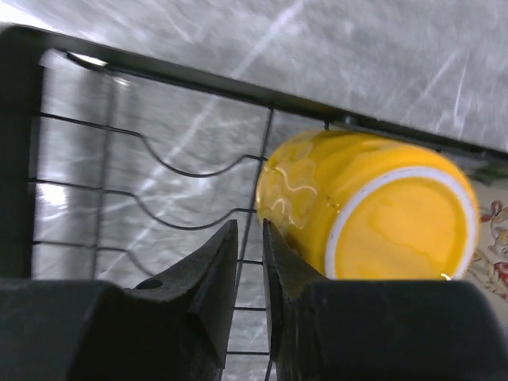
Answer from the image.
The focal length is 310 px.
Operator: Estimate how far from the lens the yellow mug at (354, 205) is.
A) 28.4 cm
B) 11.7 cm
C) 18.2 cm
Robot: B
